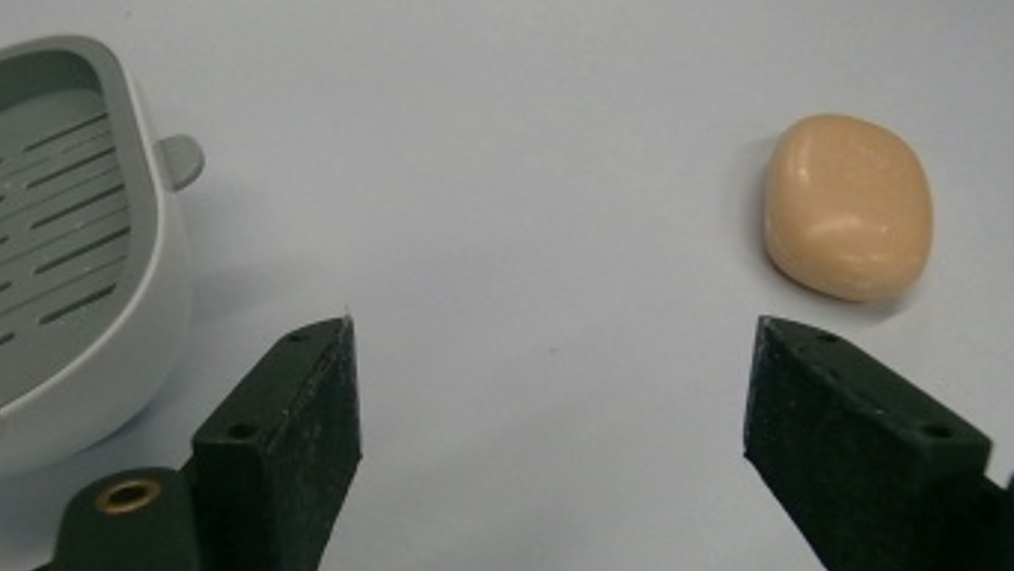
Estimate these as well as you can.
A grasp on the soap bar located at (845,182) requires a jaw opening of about 56 mm.
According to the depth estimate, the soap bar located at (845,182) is 225 mm from the camera.
